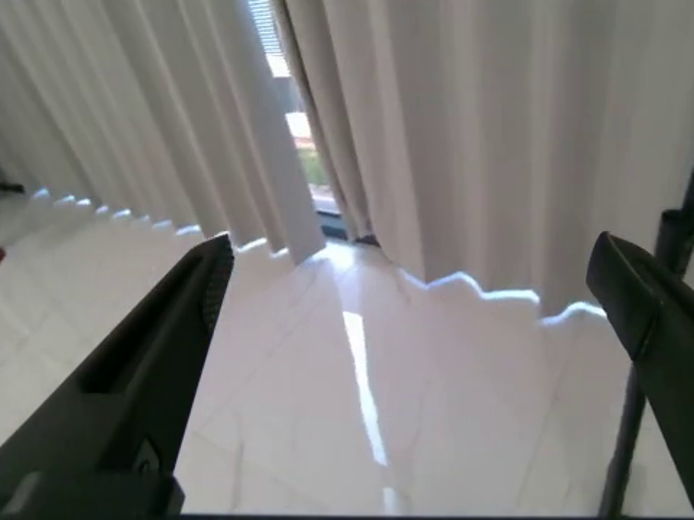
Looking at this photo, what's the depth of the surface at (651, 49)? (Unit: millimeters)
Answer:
Around 893mm
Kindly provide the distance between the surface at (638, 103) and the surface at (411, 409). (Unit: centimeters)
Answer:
Around 89.1cm
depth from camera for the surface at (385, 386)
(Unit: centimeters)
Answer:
Around 128.2cm
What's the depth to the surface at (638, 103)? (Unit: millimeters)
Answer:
Around 965mm
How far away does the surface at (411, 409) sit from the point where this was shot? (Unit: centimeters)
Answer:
Around 120.7cm
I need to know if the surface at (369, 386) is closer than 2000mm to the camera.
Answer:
Yes
